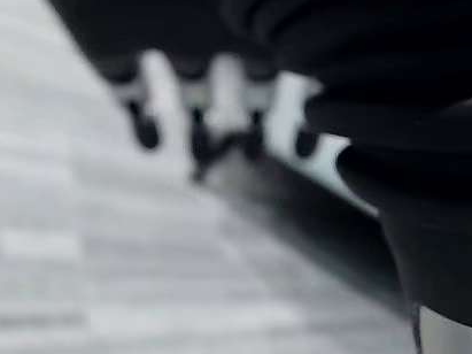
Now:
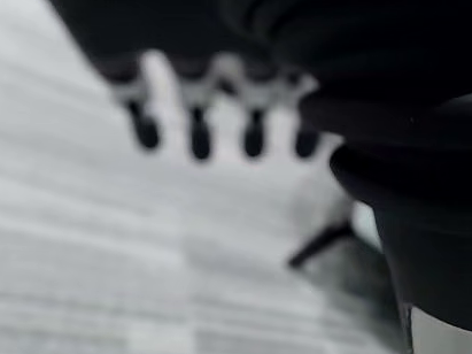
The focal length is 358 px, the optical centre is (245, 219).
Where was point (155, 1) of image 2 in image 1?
on the gripper
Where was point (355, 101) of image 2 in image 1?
on the gripper
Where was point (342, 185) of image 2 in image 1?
on the gripper
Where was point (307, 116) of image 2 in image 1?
on the gripper
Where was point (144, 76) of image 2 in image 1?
on the gripper
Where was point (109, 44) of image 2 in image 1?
on the gripper
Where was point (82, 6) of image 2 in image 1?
on the gripper
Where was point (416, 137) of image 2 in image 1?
on the gripper
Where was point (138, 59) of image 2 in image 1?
on the gripper
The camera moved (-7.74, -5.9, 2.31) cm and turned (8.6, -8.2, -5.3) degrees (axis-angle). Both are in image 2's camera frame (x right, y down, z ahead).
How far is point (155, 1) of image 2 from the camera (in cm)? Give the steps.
In image 1: it moves with the camera, so can't triangulate
Depth ≈ 9.2 cm
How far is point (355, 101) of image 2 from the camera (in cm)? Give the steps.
In image 1: it moves with the camera, so can't triangulate
Depth ≈ 7.2 cm
